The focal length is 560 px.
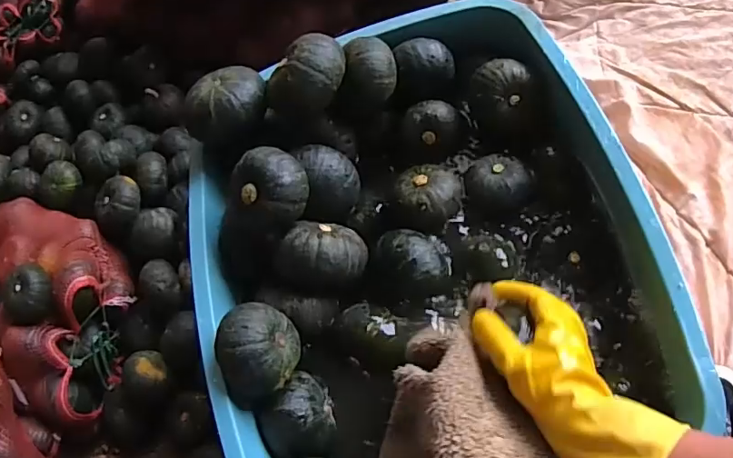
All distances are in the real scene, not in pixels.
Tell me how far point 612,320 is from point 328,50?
0.411 m

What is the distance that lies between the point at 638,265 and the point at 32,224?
0.962 meters

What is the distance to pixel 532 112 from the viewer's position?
608 mm

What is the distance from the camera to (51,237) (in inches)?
33.73

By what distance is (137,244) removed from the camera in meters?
0.919

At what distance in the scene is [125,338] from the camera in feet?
2.907

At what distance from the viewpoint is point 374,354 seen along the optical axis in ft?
1.881

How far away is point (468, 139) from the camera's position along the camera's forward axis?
66.8 centimetres

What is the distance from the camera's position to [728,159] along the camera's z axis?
768 millimetres

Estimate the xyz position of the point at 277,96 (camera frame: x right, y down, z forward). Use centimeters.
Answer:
(-10.3, -14.8, 60.9)

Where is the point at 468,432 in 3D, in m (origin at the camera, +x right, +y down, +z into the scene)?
(0.071, 0.147, 0.380)

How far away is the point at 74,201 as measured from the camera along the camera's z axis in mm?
947

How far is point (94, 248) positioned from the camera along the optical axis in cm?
88.0

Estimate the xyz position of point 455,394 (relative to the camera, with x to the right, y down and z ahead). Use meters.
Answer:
(0.065, 0.123, 0.402)
